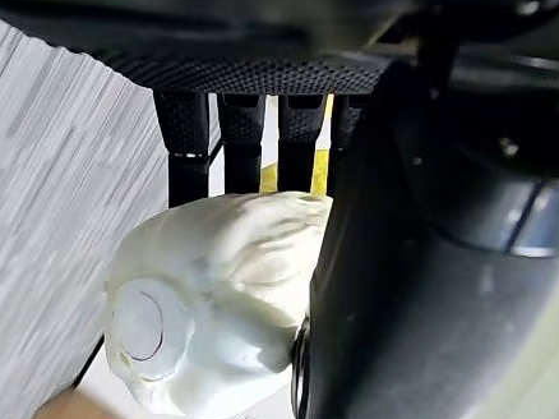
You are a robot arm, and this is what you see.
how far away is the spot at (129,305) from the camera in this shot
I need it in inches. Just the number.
4.2
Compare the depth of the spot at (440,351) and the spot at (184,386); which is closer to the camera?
spot at (440,351)
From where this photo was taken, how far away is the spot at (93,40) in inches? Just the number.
2.4
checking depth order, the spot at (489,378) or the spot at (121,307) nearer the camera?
spot at (489,378)
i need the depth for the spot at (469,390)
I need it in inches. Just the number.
2.6
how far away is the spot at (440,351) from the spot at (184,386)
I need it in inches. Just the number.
2.7
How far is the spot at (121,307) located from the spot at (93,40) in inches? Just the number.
2.8
